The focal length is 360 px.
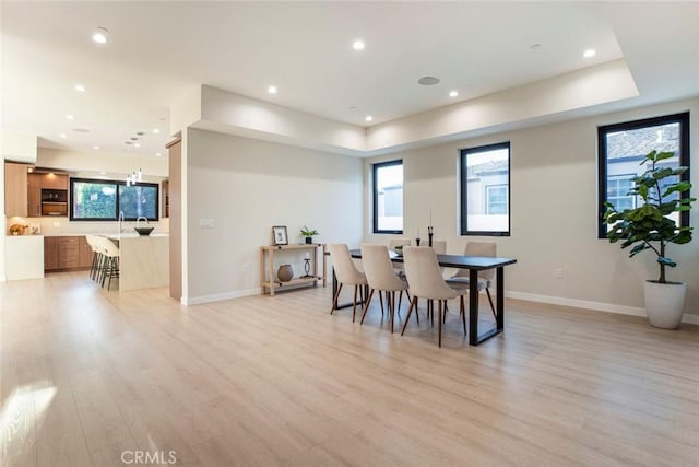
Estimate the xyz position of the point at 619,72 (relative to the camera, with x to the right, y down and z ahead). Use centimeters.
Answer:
(305, -181, 407)

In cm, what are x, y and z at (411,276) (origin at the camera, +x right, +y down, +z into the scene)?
(62, 43, 362)

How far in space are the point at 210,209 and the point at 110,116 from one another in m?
2.56

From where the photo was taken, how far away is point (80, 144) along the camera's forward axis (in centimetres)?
802

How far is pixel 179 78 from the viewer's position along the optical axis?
14.8 feet

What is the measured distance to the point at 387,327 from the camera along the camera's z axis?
402 centimetres

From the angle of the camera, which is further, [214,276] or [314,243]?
[314,243]

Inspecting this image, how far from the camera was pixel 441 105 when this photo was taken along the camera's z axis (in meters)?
5.66

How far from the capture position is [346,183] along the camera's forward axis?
24.2 feet

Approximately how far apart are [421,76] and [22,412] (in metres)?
4.80

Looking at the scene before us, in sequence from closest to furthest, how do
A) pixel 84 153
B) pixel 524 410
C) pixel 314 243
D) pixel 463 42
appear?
pixel 524 410 < pixel 463 42 < pixel 314 243 < pixel 84 153

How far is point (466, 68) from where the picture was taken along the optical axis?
14.0ft

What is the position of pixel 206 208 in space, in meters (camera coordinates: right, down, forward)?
(-2.10, -0.37, 5.31)

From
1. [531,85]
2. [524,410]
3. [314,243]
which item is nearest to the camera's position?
[524,410]

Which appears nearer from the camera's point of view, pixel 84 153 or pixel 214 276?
pixel 214 276

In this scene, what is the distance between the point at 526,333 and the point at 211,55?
4475 mm

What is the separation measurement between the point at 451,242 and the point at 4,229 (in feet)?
28.7

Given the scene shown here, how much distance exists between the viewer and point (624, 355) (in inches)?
123

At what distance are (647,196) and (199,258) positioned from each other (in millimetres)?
5640

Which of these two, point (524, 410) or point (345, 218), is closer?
point (524, 410)

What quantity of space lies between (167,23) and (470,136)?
438 centimetres

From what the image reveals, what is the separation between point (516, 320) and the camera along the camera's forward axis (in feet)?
13.9

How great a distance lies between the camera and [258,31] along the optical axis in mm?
3418
